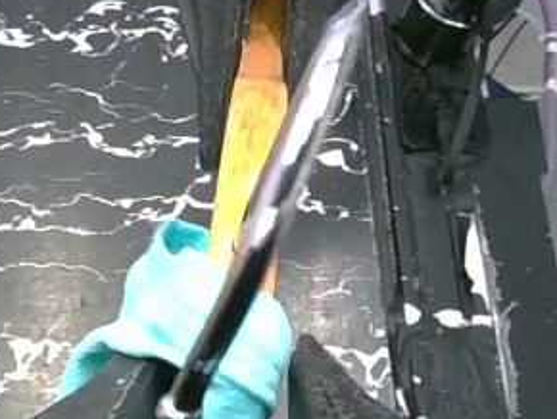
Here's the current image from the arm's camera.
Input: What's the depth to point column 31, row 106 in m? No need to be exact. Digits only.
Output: 0.55
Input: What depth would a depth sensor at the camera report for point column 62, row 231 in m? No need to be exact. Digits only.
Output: 0.51
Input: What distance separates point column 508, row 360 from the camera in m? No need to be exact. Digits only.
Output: 0.52
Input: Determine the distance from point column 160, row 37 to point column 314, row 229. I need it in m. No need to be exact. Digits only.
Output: 0.19
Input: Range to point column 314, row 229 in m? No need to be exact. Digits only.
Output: 0.54
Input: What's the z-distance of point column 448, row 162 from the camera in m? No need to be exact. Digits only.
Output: 0.56
